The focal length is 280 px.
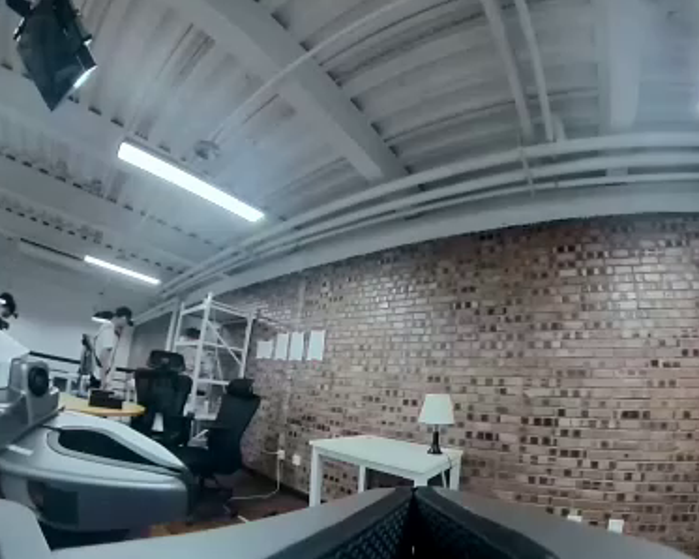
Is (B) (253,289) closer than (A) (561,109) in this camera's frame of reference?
No

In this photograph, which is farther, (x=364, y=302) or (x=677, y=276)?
(x=364, y=302)

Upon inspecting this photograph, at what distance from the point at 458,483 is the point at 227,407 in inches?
79.56

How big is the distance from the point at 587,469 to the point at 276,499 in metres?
2.52

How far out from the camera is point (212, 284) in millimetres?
4873

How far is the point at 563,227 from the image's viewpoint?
1.64 meters

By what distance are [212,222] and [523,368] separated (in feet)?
12.62

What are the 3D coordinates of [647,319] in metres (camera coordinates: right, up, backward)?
(1.700, -0.128, -1.067)

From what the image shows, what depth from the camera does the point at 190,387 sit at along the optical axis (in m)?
2.36

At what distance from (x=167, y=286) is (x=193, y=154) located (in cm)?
335.8

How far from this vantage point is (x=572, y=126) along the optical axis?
155.6cm

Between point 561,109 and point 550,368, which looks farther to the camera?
point 561,109

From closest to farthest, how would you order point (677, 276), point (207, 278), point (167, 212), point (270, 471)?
1. point (677, 276)
2. point (270, 471)
3. point (167, 212)
4. point (207, 278)

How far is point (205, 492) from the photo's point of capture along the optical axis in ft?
6.09

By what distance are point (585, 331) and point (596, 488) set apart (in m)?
0.96

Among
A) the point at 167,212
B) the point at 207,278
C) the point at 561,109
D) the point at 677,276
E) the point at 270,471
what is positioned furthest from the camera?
the point at 207,278

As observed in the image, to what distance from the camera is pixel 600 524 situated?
757 millimetres

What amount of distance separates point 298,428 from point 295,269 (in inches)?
69.01

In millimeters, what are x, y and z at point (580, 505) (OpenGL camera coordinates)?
(1248, -1217, -887)

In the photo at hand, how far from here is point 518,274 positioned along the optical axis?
5.653 feet

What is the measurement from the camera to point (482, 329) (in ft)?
5.69

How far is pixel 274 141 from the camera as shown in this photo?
2393mm

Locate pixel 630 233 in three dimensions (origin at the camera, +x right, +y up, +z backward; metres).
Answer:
(1.773, 0.425, -1.313)
